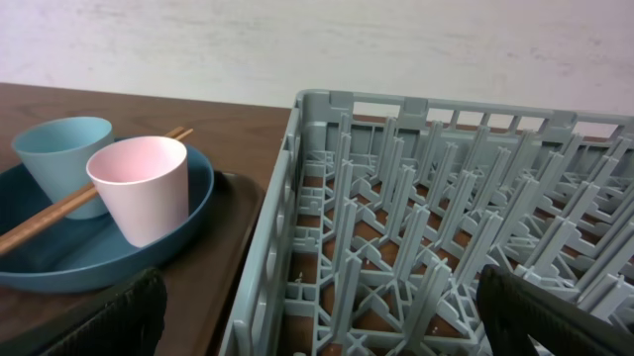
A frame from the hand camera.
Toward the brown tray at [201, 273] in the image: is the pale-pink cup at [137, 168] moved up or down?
down

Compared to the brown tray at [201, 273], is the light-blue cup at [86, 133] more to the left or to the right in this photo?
left

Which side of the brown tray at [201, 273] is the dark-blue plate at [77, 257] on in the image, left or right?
left

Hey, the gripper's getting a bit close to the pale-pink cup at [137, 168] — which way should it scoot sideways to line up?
left

